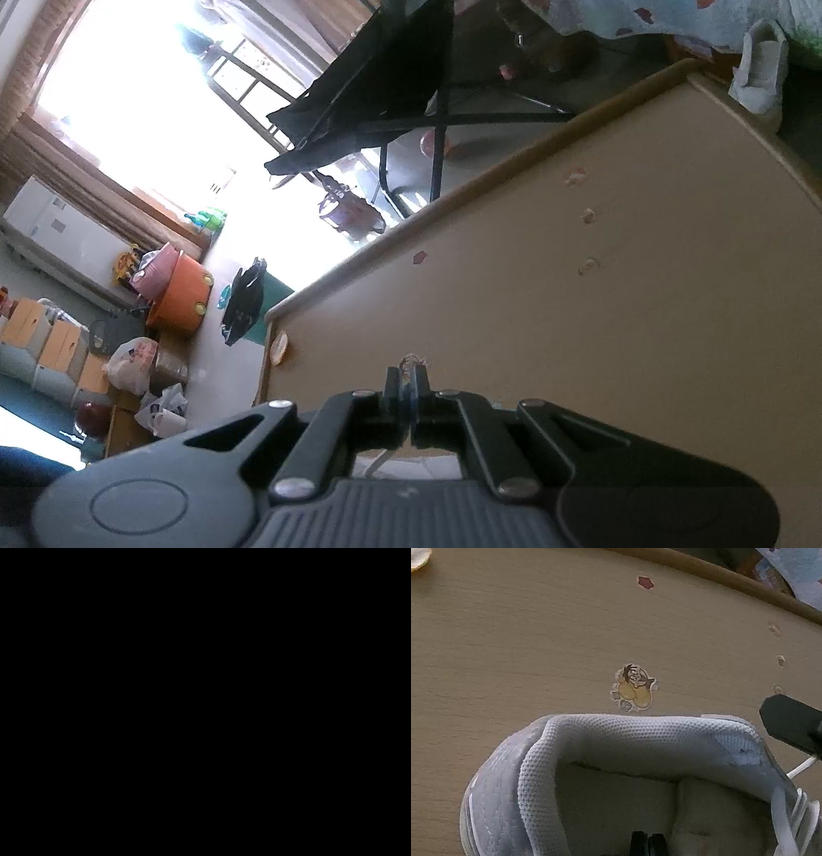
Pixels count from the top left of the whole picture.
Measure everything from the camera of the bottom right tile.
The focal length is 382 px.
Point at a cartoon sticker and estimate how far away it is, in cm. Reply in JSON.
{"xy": [633, 688], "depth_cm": 20.9}
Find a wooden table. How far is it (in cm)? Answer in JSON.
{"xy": [510, 631], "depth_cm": 18.8}
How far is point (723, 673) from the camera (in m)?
0.248
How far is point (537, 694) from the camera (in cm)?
18.2
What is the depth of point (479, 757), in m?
0.158
